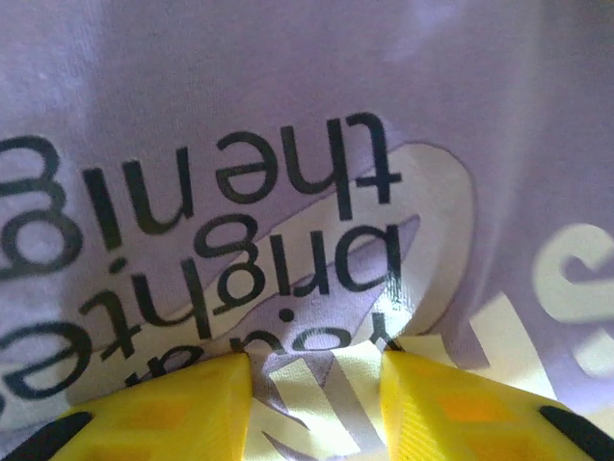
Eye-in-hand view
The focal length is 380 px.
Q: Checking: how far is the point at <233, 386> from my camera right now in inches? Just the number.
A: 3.1
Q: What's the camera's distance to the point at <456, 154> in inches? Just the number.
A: 3.2
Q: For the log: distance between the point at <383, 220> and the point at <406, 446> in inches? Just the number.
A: 1.8
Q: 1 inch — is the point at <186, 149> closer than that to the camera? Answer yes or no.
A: no
